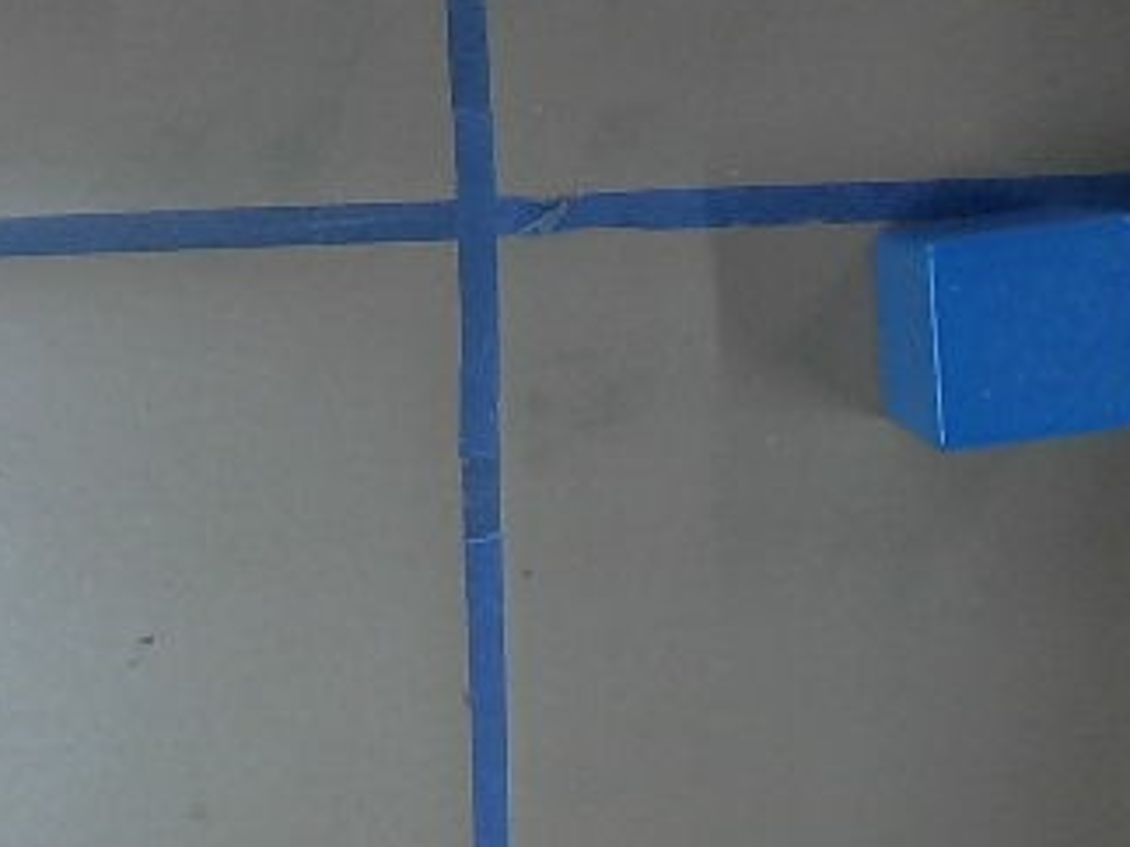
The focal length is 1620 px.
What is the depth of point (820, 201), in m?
0.414
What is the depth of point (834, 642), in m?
0.447
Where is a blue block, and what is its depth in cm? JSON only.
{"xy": [1009, 313], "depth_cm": 37.3}
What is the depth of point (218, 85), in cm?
40.7
